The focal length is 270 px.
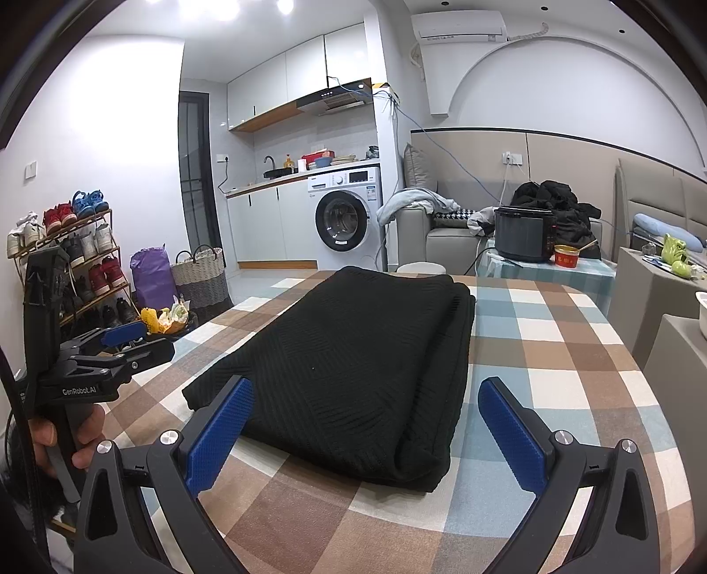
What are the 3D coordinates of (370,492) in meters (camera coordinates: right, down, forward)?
(0.004, 0.141, 0.167)

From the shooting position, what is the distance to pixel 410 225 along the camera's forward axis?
1.859 m

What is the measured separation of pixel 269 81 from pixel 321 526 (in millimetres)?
3647

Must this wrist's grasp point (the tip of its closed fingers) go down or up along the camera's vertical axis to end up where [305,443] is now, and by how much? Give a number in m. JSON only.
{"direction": "down", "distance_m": 0.072}

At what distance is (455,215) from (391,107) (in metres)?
1.062

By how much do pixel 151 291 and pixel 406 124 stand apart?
8.277ft

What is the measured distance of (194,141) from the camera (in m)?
2.378

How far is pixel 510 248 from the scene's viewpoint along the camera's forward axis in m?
1.096

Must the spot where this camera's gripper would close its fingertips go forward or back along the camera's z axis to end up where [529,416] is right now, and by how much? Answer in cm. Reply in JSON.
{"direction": "back", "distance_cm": 5.8}

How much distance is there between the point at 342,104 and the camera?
241.1 cm

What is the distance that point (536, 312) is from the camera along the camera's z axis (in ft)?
1.248

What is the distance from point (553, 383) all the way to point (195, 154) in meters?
3.739

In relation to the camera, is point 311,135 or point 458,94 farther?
point 311,135

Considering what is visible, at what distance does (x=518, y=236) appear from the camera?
104.7 centimetres

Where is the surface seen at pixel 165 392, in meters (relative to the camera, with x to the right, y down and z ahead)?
(-0.257, 0.113, 0.264)

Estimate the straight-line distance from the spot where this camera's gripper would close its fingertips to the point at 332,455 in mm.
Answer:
92

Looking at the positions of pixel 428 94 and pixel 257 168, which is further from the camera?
pixel 257 168

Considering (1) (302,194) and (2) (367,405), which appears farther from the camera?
(1) (302,194)

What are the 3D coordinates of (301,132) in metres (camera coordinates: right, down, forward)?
(-0.806, -2.149, 2.834)

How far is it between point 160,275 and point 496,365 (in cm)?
194.0

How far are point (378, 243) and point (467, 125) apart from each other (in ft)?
5.488

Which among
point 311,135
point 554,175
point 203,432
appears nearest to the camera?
point 203,432

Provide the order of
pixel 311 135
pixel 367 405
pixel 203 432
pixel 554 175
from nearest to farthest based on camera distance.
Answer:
pixel 203 432 → pixel 367 405 → pixel 554 175 → pixel 311 135

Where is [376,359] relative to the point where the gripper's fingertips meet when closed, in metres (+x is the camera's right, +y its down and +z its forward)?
(0.010, 0.023, 0.157)

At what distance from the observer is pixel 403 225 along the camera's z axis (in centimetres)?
188.3

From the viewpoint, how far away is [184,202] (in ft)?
8.358

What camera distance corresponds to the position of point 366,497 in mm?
163
